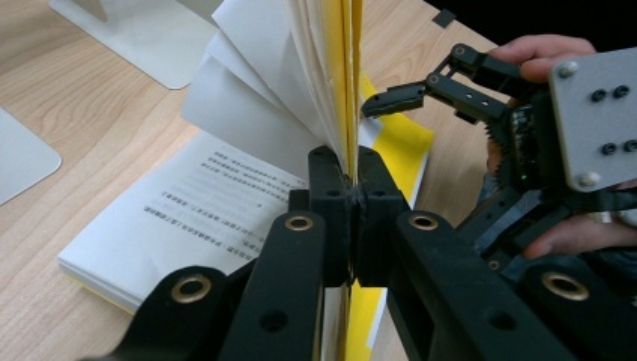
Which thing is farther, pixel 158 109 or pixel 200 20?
pixel 200 20

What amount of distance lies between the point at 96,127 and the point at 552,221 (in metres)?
0.28

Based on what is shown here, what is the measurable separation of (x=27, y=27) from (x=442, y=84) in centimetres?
30.0

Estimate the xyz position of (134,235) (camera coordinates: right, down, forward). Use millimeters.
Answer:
(-106, 31, 187)

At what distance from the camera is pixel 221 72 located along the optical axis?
146mm

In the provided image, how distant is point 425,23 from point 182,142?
0.33 metres

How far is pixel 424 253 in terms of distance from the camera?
6.6 cm

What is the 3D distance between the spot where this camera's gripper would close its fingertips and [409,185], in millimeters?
144

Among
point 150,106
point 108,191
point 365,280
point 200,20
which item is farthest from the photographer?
point 200,20

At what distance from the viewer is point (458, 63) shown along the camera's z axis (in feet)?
0.66

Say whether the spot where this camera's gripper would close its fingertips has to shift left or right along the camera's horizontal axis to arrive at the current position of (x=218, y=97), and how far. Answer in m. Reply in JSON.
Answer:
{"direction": "left", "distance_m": 0.054}

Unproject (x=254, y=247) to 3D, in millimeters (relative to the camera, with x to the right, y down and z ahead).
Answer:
(-40, 41, 203)

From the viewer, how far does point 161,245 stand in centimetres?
18.8

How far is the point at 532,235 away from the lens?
175 mm

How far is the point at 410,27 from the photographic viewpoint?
0.39m

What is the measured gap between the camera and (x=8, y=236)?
17.1 centimetres

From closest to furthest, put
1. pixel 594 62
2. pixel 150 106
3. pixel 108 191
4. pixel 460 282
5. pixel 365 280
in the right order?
pixel 460 282 → pixel 365 280 → pixel 594 62 → pixel 108 191 → pixel 150 106

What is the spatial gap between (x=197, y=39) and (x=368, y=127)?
0.17 metres

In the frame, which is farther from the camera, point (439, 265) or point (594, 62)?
point (594, 62)

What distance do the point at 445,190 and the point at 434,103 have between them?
10.2 centimetres

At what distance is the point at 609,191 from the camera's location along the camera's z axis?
0.531 ft

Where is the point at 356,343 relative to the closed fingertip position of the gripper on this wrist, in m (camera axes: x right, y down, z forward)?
(0.011, 0.087, 0.066)

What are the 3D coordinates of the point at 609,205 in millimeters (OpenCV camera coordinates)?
(144, 12, 160)

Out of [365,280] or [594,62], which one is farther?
[594,62]

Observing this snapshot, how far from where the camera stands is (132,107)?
231 millimetres

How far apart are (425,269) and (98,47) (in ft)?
0.96

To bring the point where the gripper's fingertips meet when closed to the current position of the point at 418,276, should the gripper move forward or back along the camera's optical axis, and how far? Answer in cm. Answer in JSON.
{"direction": "back", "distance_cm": 4.7}
